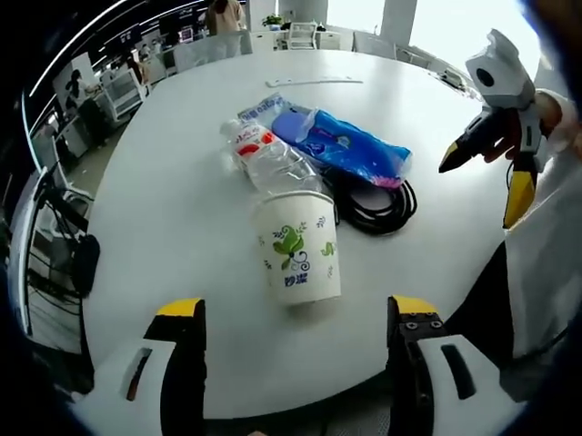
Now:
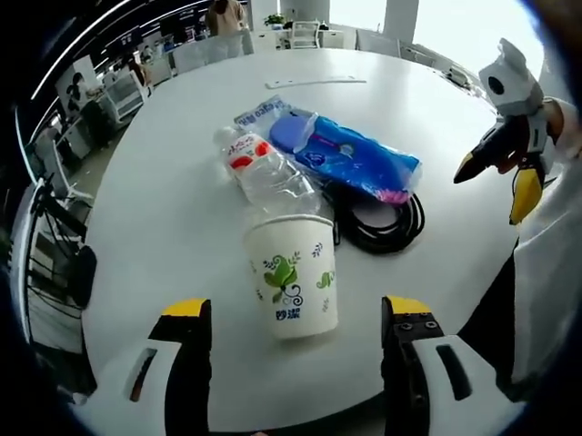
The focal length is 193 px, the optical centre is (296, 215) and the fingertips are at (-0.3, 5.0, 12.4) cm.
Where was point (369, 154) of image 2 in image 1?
[364, 145]
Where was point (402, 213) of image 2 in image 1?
[395, 198]
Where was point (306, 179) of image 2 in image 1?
[308, 164]
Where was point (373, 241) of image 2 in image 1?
[370, 222]
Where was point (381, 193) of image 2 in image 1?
[376, 178]
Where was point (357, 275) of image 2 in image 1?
[356, 254]
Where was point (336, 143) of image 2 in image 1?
[333, 134]
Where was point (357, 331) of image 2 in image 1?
[359, 306]
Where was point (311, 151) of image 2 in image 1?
[312, 141]
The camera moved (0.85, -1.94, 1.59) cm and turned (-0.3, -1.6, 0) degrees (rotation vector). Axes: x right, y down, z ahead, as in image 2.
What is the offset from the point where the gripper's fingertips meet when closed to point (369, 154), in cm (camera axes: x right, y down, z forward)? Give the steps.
Match in image 1: (364, 145)
Lens distortion: too large to triangulate
Depth by eye ≈ 20.2 cm
Right of the camera ≈ 8.4 cm
Down from the camera ≈ -7.0 cm
From the fingertips = (right, down, depth) - fingertips = (8.4, -7.0, 20.2) - (-0.3, 5.0, 12.4) = (8.7, -12.0, 7.8) cm
Between the fingers? no
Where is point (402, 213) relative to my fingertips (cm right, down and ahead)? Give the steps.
Match in image 1: (395, 198)
Lens distortion: too large to triangulate
Depth by eye ≈ 19.7 cm
Right of the camera ≈ 12.2 cm
Down from the camera ≈ -0.3 cm
From the fingertips = (right, down, depth) - fingertips = (12.2, -0.3, 19.7) - (-0.3, 5.0, 12.4) = (12.5, -5.3, 7.3) cm
Between the fingers? no
